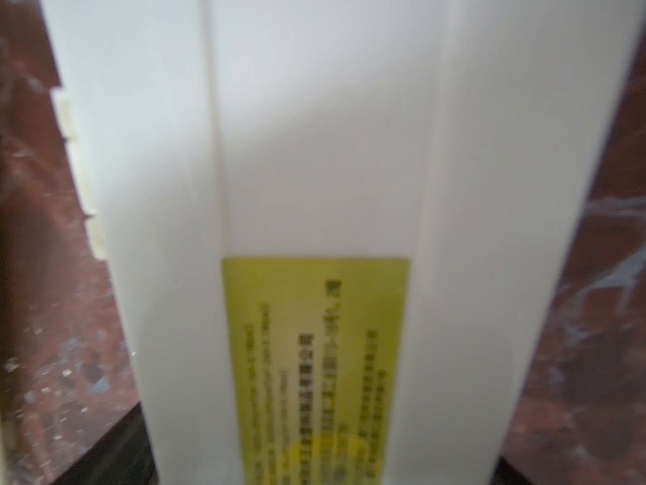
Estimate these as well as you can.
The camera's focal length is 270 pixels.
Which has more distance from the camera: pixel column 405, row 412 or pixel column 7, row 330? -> pixel column 7, row 330
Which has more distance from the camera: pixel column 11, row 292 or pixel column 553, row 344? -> pixel column 11, row 292
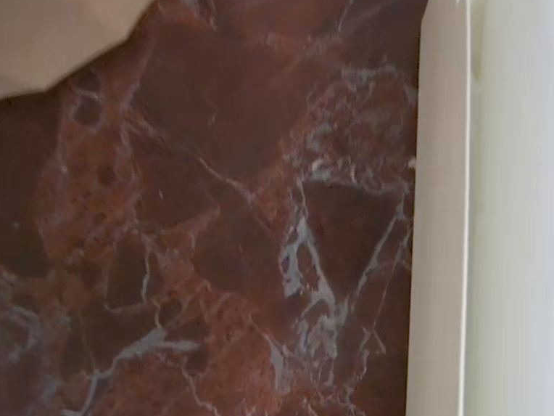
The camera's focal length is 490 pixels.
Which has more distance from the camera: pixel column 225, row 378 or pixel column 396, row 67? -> pixel column 396, row 67
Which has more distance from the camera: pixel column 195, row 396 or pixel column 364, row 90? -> pixel column 364, row 90
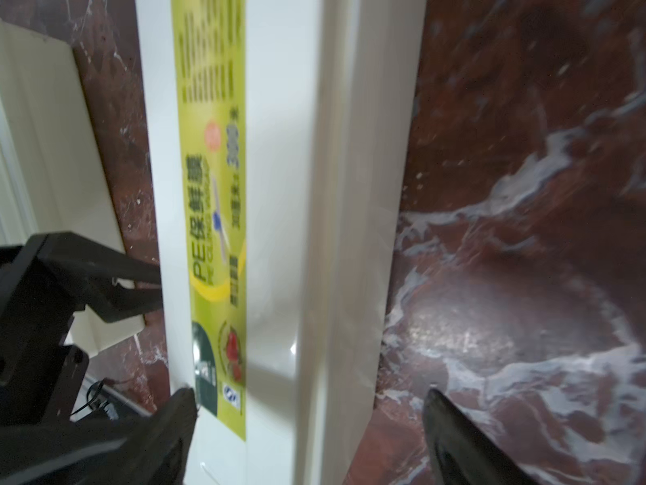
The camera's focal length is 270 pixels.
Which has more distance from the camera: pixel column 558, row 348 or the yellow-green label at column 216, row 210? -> pixel column 558, row 348
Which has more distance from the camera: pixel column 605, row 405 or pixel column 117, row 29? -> pixel column 117, row 29
